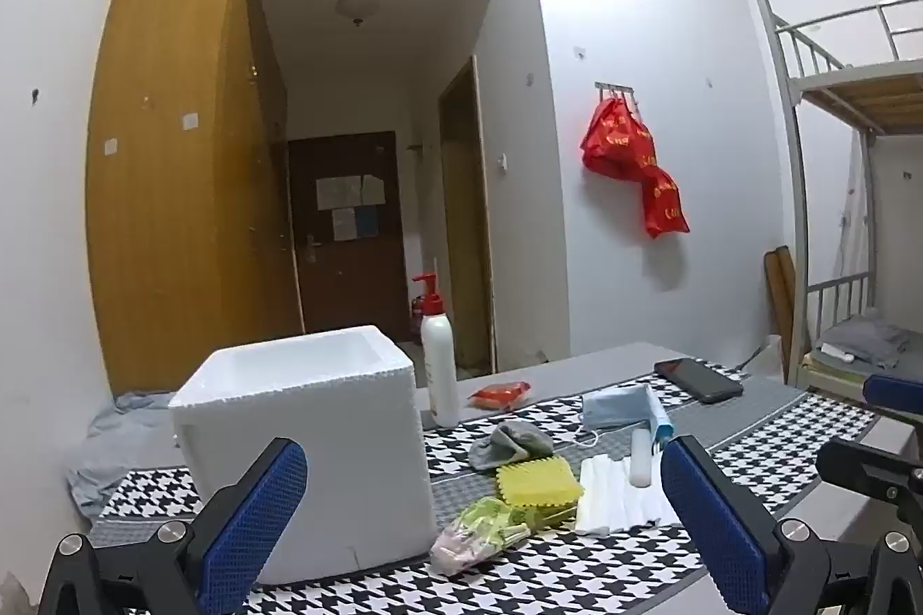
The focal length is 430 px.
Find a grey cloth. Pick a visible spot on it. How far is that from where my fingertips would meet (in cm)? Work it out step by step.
Where the fingertips would meet: pixel (482, 426), depth ≈ 13.1 cm
Grey cloth: pixel (512, 441), depth ≈ 42.0 cm
Forward = object depth - fingertip depth = 42.0 - 13.1 = 28.9 cm
Right of the fingertips ≈ 3.0 cm
Down from the fingertips ≈ 9.3 cm
Total distance = sqrt(forward^2 + right^2 + down^2) = sqrt(28.9^2 + 3.0^2 + 9.3^2) = 30.5 cm
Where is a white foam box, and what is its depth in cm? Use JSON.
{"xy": [335, 391], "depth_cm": 26.4}
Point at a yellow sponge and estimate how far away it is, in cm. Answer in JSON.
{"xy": [543, 481], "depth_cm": 37.6}
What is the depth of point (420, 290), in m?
4.080
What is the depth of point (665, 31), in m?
1.595
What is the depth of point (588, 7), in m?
1.454
